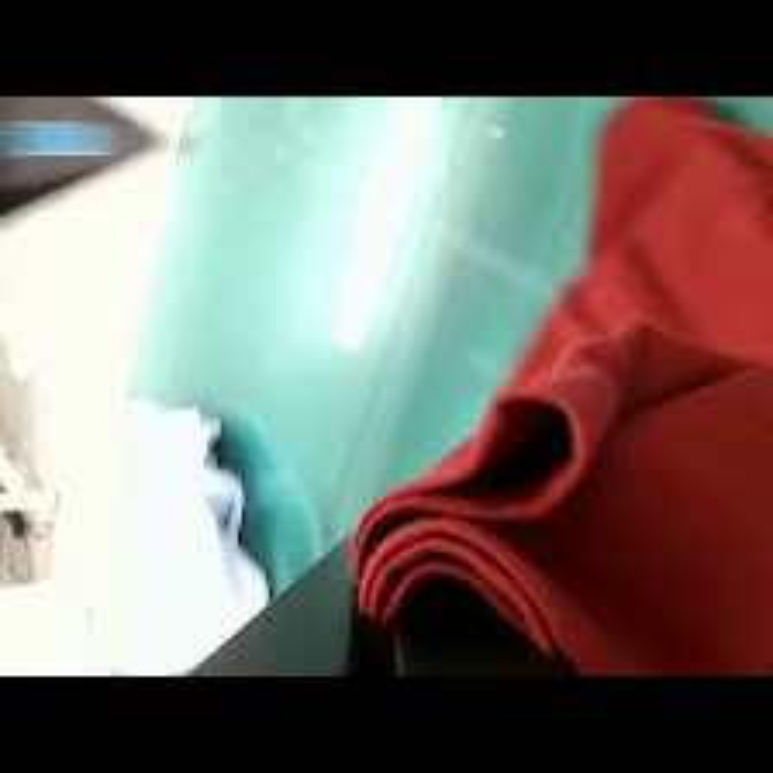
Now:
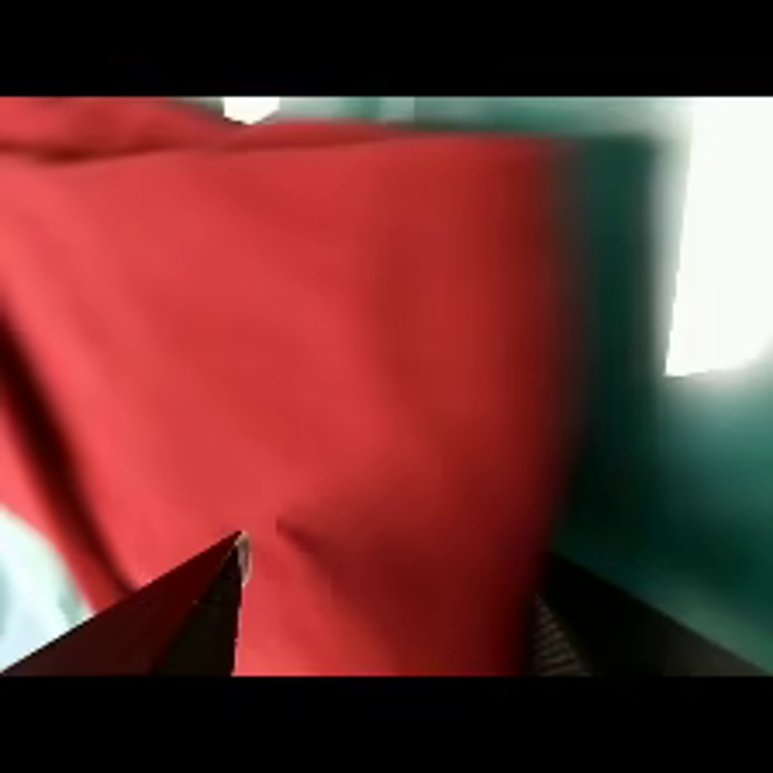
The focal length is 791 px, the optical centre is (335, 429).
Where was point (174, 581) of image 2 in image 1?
on the gripper
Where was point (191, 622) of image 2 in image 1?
on the gripper
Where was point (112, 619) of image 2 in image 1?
on the gripper
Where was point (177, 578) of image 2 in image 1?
on the gripper
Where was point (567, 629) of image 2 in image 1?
on the gripper
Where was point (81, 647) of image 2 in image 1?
on the gripper
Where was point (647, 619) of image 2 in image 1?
on the gripper
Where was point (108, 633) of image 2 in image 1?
on the gripper
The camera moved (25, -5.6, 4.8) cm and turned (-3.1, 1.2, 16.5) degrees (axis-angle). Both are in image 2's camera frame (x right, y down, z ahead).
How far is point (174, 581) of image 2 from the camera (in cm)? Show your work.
Match in image 1: it moves with the camera, so can't triangulate
Estimated depth ≈ 16.6 cm
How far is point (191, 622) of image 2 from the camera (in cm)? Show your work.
Match in image 1: it moves with the camera, so can't triangulate
Estimated depth ≈ 15.7 cm
